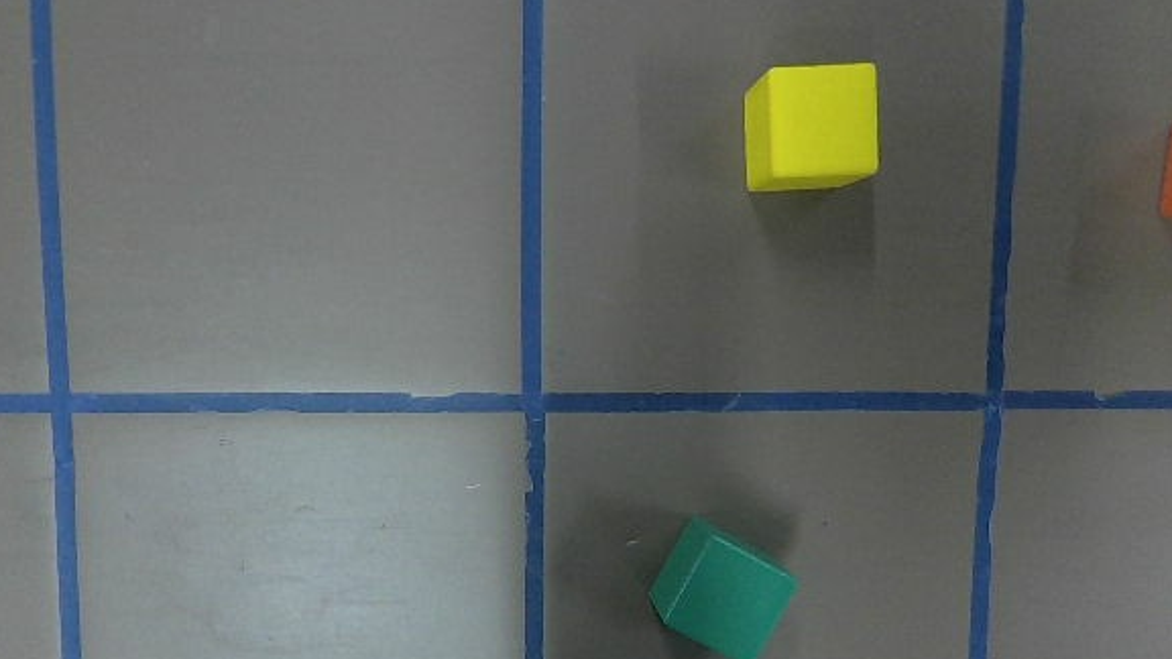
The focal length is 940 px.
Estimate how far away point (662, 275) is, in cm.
48.3
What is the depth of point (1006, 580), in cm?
50.7
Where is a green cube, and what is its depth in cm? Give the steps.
Position in the image: (725, 590)
Opposite edges: (663, 561), (778, 623)
Apparent span = sqrt((778 - 663)^2 + (623 - 561)^2) = 131 px
Actual span ≈ 6.3 cm
Depth = focal length * actual span / apparent span = 940 * 6.3 / 131 = 45.2 cm
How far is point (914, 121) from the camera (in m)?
0.481
